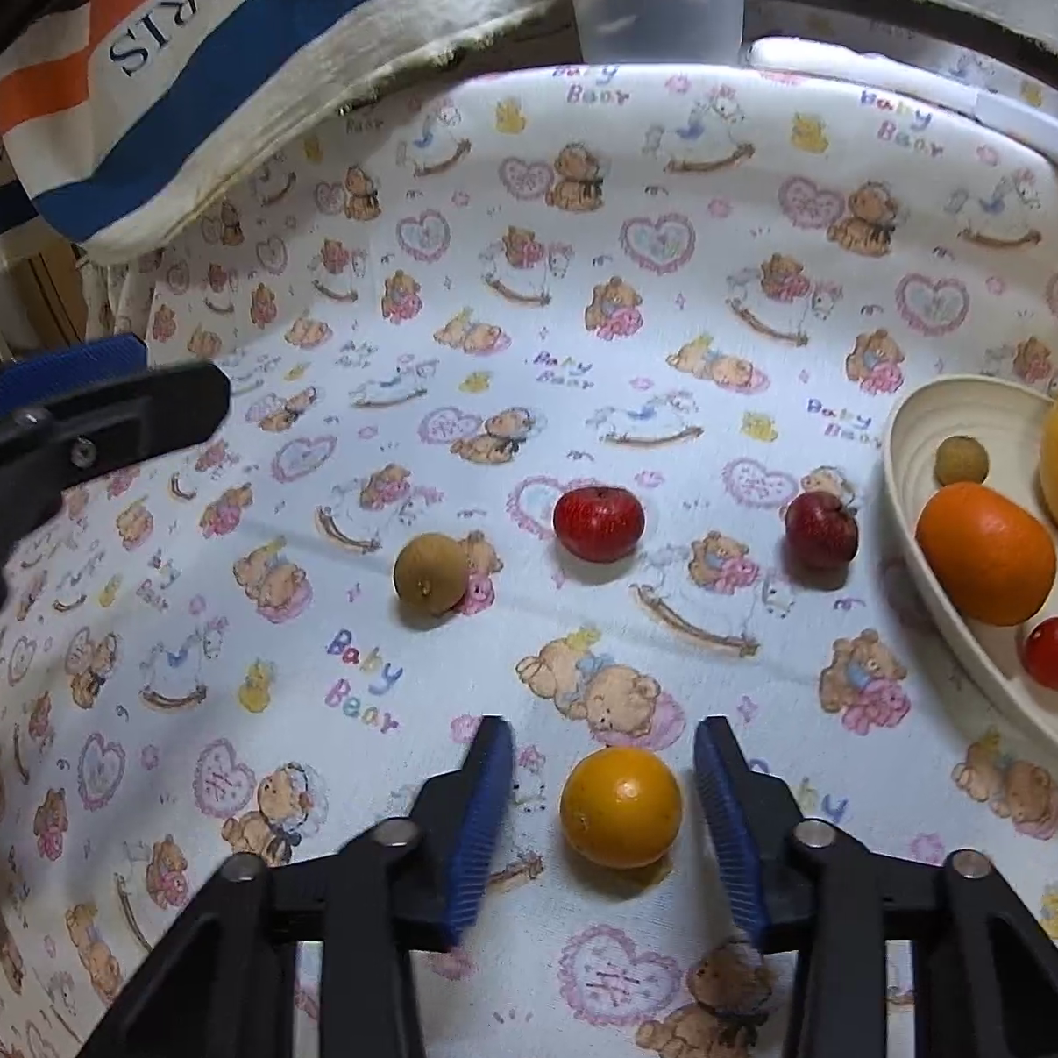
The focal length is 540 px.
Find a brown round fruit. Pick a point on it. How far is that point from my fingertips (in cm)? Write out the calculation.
Where the fingertips would meet: at (607, 739), depth ≈ 12.9 cm
Brown round fruit: at (429, 571), depth ≈ 15.2 cm
Forward = object depth - fingertip depth = 15.2 - 12.9 = 2.3 cm
Right of the fingertips ≈ -5.2 cm
Down from the fingertips ≈ -4.2 cm
Distance = sqrt(forward^2 + right^2 + down^2) = sqrt(2.3^2 + (-5.2)^2 + (-4.2)^2) = 7.1 cm
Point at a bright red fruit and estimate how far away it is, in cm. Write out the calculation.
Location: (598, 523)
Edge pixels: (552, 525), (645, 525)
Span in pixels = 645 - 552 = 93 px
Real span ≈ 2.8 cm
Distance = focal length * real span / span in pixels = 540 * 2.8 / 93 = 16.3 cm
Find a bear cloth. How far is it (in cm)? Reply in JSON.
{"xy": [691, 290], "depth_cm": 22.8}
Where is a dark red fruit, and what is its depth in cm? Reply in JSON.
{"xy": [821, 528], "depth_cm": 15.3}
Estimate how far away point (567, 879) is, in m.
0.118
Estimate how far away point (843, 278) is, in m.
0.196
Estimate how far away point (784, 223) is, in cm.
18.5
